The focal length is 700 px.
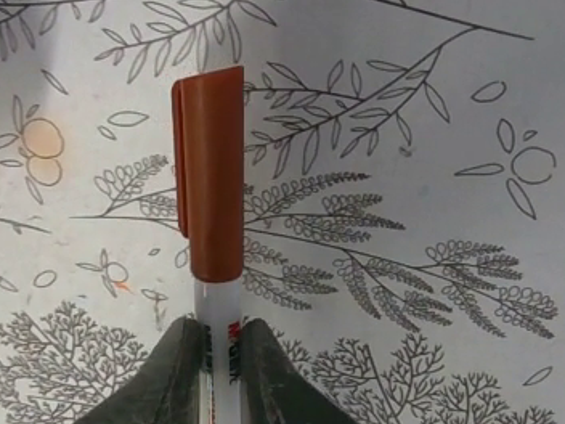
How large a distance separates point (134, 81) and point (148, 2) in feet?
0.055

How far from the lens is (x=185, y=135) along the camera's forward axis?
0.129 meters

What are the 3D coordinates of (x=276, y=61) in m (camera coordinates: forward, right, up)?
(0.143, -0.002, 0.030)

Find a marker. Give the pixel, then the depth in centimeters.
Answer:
[211, 163], 12.8 centimeters

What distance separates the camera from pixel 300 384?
10.4 cm

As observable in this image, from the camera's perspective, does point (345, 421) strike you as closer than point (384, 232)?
Yes

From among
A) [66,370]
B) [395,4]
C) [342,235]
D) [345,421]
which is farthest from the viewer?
[66,370]

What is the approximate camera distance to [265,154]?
15.1 cm

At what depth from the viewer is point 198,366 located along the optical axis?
0.134 m

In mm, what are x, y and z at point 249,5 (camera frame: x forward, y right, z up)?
(139, -7, 41)

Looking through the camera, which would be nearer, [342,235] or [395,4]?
[395,4]

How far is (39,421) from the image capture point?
7.57 inches

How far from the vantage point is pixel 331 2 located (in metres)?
0.137

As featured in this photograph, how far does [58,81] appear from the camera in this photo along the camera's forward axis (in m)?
0.151

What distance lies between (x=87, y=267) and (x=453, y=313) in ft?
0.289

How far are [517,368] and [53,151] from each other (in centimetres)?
11.8

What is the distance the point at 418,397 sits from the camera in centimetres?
17.0
